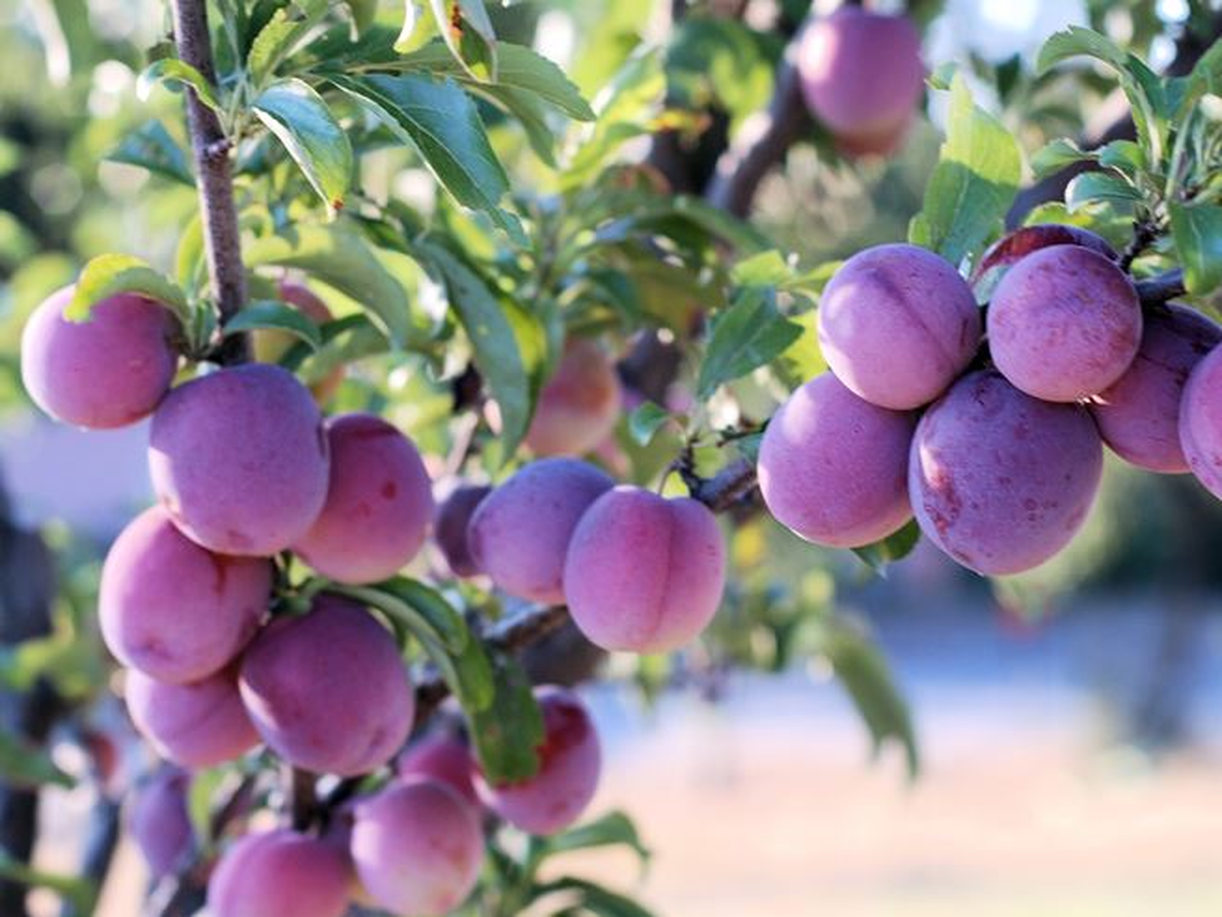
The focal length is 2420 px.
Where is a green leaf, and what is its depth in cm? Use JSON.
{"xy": [487, 340], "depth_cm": 66.3}
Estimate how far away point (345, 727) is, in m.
0.634
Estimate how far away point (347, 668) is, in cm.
63.6
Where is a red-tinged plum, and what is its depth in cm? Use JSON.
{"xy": [1003, 474], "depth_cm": 52.1}
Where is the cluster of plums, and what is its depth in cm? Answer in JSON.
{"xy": [334, 645], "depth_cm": 63.8}
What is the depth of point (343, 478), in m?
0.622
